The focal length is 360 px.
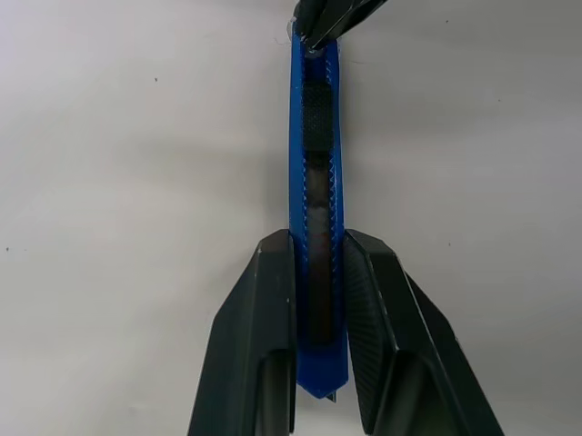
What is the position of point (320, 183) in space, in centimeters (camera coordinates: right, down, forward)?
(0.8, -1.0, 9.6)

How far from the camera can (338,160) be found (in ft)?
0.319

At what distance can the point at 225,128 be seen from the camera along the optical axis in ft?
0.368

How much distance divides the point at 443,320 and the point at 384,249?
0.77 inches

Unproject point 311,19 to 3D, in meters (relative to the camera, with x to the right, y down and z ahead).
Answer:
(0.006, -0.053, 0.095)

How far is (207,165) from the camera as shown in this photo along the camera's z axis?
0.110m

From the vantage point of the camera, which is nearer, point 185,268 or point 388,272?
point 388,272

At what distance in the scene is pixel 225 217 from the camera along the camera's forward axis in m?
0.107

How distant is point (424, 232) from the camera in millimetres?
107

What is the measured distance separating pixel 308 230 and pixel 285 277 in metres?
0.026

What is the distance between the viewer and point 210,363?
0.198 ft

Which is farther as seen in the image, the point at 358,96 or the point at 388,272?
the point at 358,96

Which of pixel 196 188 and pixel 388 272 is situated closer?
pixel 388 272

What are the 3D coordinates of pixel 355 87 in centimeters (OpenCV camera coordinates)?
(2.1, -4.3, 11.6)

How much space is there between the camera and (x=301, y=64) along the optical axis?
4.06 inches

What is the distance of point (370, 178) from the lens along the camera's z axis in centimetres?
11.0

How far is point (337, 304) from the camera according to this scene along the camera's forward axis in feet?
0.291

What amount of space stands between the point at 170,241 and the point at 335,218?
4.8cm

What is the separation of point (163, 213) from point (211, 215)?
1.4 centimetres
